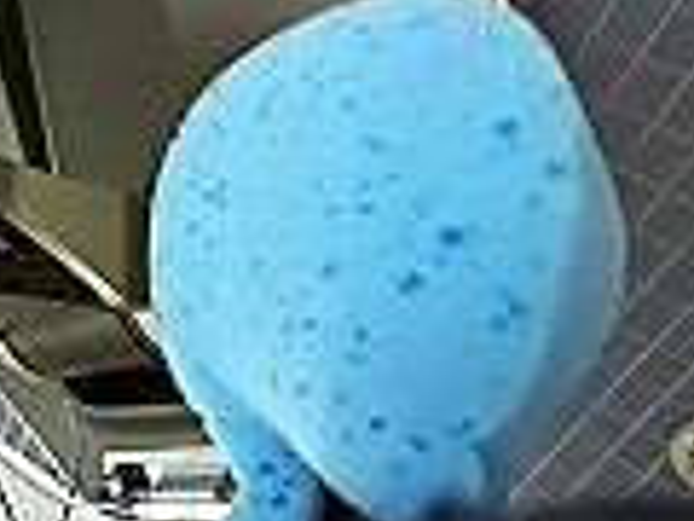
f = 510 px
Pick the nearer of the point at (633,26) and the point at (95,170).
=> point at (95,170)
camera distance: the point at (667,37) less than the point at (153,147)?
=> no
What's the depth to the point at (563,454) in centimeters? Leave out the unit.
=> 73
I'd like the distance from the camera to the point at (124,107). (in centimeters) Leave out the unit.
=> 43
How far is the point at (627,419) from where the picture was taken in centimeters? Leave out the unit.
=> 69
